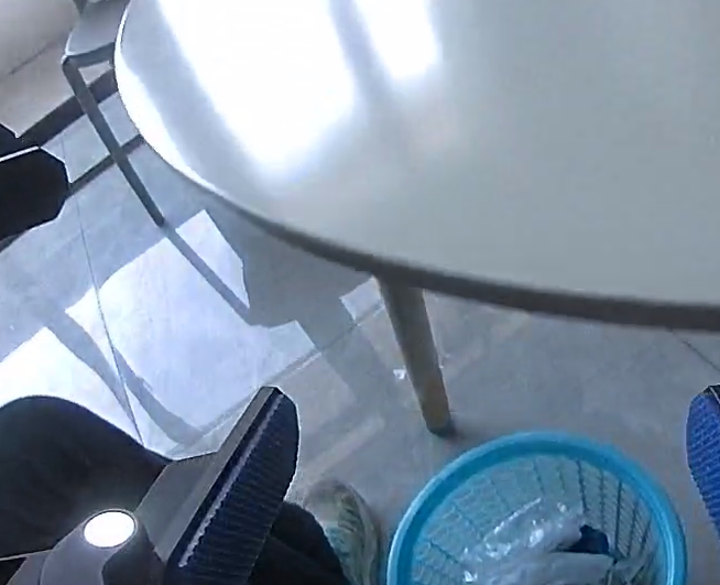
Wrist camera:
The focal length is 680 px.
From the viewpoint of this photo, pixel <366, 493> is 0.933 metres away.
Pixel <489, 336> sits 1.018 metres from the camera.
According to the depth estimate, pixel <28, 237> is 1.736 metres from the camera.
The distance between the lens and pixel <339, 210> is 0.188 metres.
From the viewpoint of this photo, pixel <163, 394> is 1.194 metres away.
